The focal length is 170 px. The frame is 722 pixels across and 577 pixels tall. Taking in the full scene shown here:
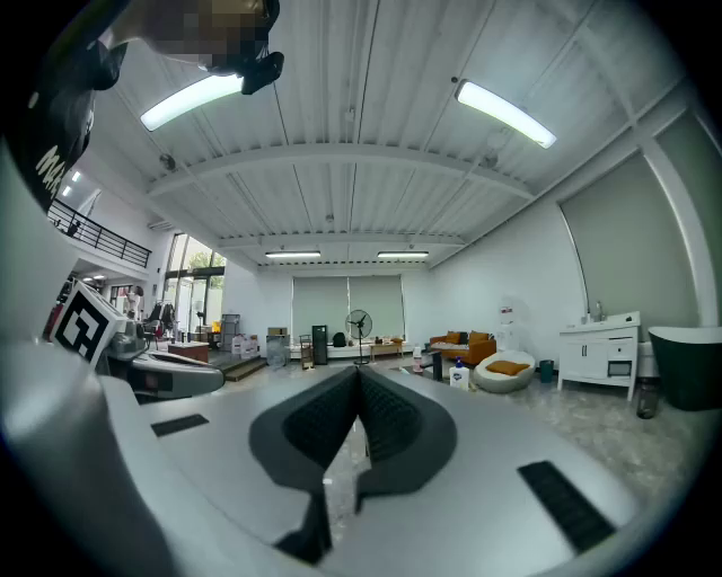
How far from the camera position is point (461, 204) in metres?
2.417

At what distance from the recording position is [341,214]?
8.831ft

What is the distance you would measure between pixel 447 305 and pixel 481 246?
6.237ft

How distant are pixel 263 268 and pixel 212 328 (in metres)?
2.528

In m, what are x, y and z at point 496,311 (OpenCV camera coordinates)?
(2.640, 0.517, 2.817)

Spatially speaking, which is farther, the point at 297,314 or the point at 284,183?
the point at 297,314

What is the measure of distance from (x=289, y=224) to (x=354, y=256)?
2130 millimetres

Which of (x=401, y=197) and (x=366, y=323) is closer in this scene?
(x=401, y=197)

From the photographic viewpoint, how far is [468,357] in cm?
281.9

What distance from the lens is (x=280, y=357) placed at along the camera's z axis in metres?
3.890

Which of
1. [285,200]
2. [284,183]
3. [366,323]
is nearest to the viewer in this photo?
[284,183]

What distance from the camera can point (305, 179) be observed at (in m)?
1.874

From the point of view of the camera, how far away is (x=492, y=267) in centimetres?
292.4

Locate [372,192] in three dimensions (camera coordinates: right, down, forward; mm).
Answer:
(148, -1307, 2209)

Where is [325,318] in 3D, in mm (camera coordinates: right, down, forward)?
(-1065, 958, 4816)

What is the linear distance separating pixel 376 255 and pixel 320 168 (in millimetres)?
3061

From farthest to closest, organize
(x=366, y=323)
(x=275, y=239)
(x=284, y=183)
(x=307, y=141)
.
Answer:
(x=366, y=323) → (x=275, y=239) → (x=284, y=183) → (x=307, y=141)

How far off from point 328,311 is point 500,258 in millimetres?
4396

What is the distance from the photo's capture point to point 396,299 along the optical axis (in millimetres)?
5183

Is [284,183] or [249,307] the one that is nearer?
[284,183]

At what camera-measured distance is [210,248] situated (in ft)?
9.201

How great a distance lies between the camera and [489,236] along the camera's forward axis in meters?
2.946

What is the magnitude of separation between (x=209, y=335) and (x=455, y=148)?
678.4 centimetres
